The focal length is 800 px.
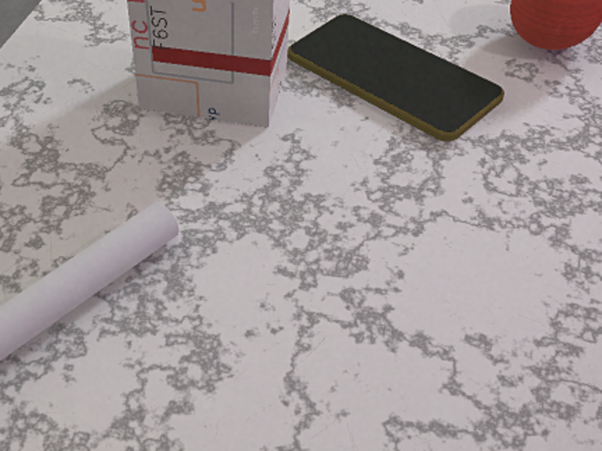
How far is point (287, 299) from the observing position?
460mm

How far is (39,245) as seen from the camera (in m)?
0.476

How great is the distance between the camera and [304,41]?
623 mm

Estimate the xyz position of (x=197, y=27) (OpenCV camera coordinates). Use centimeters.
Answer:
(-6.7, -12.8, 51.2)

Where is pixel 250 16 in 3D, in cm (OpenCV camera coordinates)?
(-3.2, -13.1, 50.0)

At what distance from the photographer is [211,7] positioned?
50.0cm

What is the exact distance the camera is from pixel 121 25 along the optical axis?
643 mm

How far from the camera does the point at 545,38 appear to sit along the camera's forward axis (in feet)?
2.016

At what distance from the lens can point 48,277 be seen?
1.405 feet

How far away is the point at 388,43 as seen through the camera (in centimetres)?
62.5

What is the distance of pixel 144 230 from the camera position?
458 mm

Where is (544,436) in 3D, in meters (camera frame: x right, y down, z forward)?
(0.119, 0.104, 0.413)
